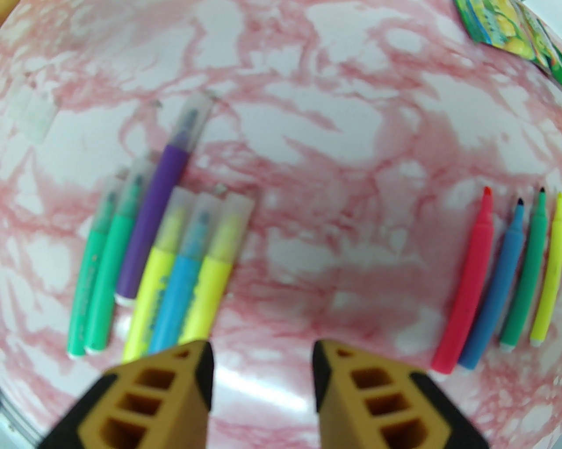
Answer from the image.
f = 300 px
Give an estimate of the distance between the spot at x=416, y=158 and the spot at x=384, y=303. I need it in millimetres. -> 87
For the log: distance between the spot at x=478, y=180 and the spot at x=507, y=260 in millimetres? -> 55
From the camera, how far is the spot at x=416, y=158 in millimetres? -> 155
